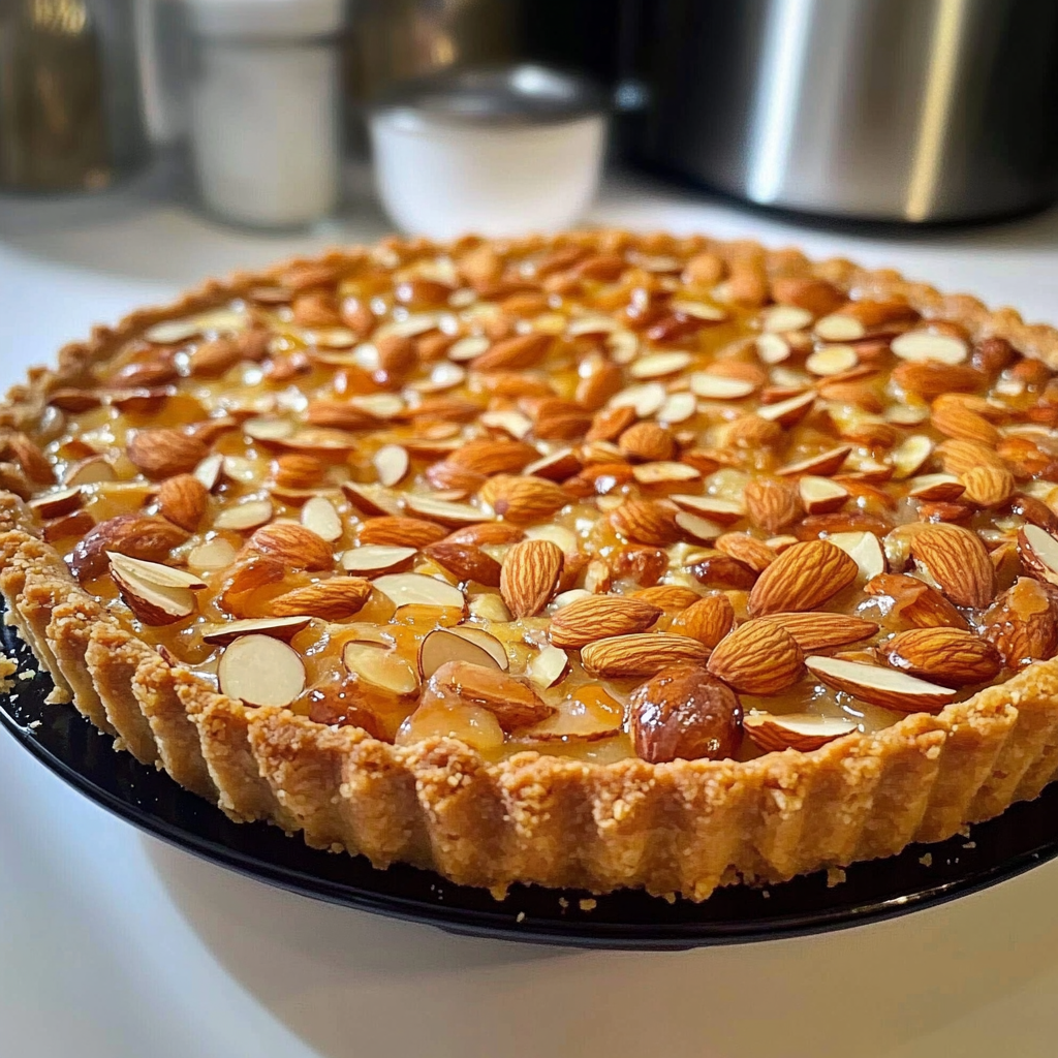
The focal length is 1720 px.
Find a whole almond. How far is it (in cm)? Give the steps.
Location: (640, 654)
Edges: (581, 659), (707, 648)
Size in pixels = sqrt((707 - 581)**2 + (659 - 648)**2) = 126 px
True size ~ 2.3 cm
Depth = focal length * true size / size in pixels = 1720 * 2.3 / 126 = 31.4 cm
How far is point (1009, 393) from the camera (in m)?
0.41
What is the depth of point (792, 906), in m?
0.28
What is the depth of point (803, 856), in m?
0.29
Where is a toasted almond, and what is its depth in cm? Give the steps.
Location: (880, 685)
Edges: (805, 664), (954, 699)
Size in pixels = sqrt((954 - 805)**2 + (699 - 664)**2) = 153 px
True size ~ 2.7 cm
Depth = focal length * true size / size in pixels = 1720 * 2.7 / 153 = 30.4 cm
